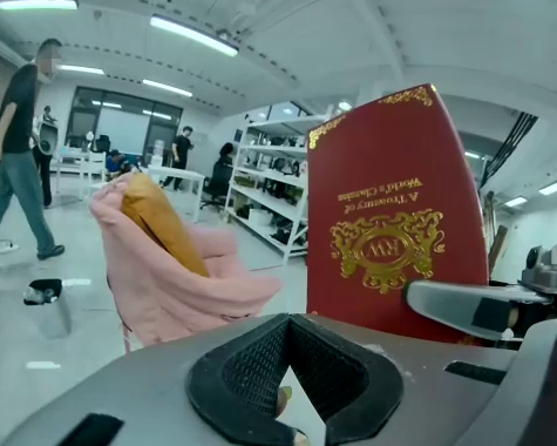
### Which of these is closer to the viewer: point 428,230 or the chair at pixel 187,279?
point 428,230

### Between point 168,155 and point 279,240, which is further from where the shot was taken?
My answer is point 168,155.

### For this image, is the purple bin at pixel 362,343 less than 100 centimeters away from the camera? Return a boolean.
I don't see any purple bin in this image.

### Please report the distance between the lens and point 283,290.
Somewhere near 161 centimeters.

